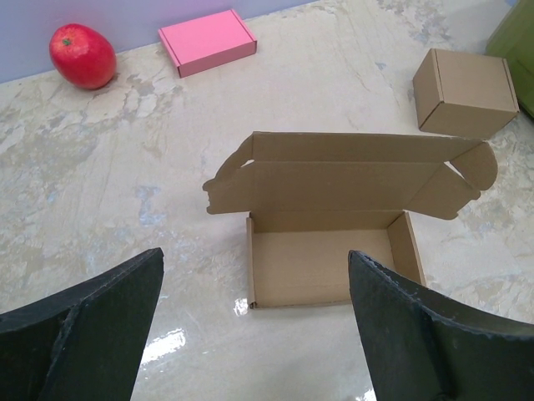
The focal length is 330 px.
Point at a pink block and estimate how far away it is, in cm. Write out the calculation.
Pixel: (203, 43)
Edge pixels: (169, 54), (247, 28)
Size in pixels = √((247 − 169)² + (54 − 28)²) = 82 px
Actual size ≈ 12.8 cm
Depth = focal length × actual size / size in pixels = 330 × 12.8 / 82 = 51.5 cm
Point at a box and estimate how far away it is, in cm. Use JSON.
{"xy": [464, 92], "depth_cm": 43.8}
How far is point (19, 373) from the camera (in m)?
0.063
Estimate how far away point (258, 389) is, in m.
0.329
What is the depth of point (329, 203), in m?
0.336
